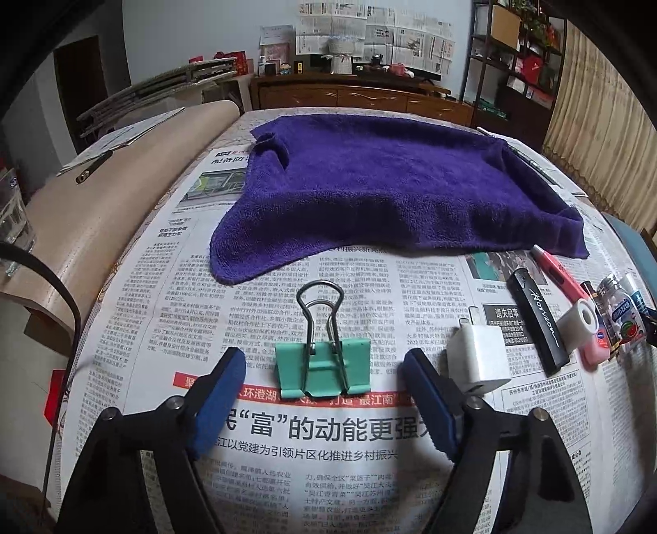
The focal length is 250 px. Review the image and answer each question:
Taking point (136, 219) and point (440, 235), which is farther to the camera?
point (136, 219)

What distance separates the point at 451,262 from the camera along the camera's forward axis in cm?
16.0

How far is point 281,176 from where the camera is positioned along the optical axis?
0.184m

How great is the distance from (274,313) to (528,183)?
34.2cm

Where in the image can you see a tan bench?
(103, 197)

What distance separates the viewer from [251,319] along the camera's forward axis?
0.134 metres

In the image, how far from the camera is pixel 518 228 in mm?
156

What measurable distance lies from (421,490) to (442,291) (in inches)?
4.51

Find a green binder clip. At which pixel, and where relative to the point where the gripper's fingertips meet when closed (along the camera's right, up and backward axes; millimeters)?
(323, 369), offset (0, -2, 24)

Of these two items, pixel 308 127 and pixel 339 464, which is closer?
pixel 339 464

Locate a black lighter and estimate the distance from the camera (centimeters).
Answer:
(537, 325), 12.0 centimeters

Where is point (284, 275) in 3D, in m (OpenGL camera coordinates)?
(-0.024, 0.006, -0.153)

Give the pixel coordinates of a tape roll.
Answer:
(578, 322)

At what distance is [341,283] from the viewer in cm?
15.0

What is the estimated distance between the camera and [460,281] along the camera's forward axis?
15.0cm

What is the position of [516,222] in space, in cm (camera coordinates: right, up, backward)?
(15.3, 5.0, -15.3)

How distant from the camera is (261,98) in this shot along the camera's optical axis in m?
1.536

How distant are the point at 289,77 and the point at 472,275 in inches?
80.37

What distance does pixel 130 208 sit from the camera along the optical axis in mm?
180

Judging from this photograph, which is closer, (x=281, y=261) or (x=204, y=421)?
(x=204, y=421)

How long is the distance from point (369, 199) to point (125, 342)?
179 millimetres

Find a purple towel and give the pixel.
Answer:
(390, 189)

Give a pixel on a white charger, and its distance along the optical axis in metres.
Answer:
(478, 357), 0.093 metres
